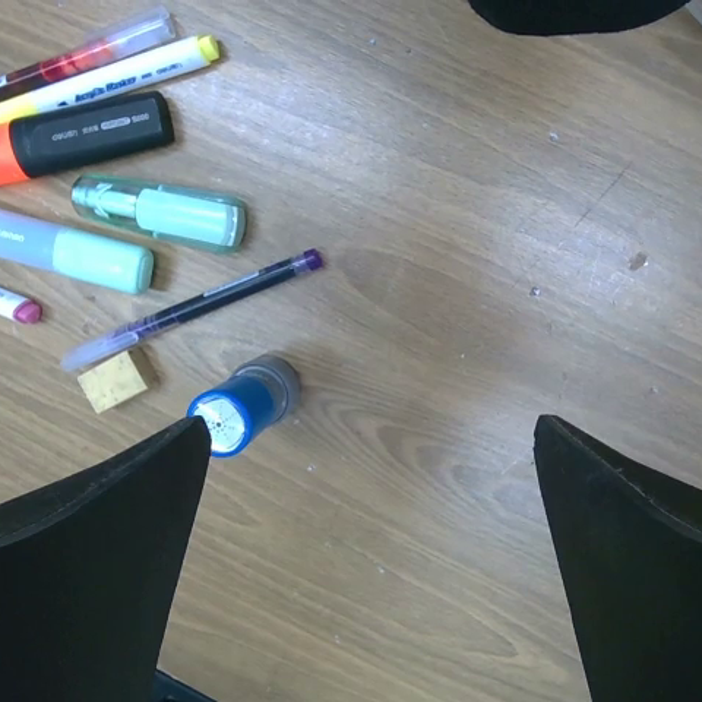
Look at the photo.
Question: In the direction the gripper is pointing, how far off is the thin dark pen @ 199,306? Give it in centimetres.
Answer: 11.5 cm

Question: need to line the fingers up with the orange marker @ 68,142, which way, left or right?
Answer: Left

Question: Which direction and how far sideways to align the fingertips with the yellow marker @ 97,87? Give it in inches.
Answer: 5.1 in left

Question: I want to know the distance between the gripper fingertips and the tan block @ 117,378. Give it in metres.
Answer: 0.187 m

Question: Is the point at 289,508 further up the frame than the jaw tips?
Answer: No

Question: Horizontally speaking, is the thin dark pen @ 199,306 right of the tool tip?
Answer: No

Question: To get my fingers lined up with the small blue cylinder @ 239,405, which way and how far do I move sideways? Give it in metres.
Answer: 0.053 m left

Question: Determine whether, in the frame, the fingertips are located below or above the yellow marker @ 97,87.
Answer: Below

